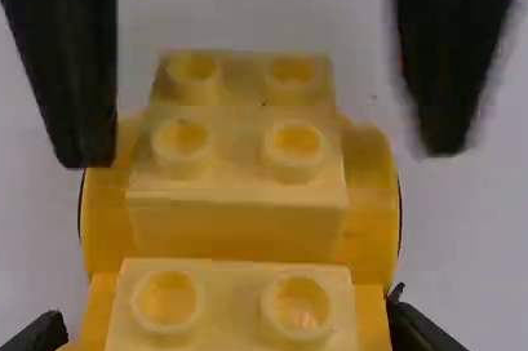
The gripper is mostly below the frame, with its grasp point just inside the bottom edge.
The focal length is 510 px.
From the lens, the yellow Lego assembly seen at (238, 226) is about 3 in away.
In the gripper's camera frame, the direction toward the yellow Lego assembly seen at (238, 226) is up.
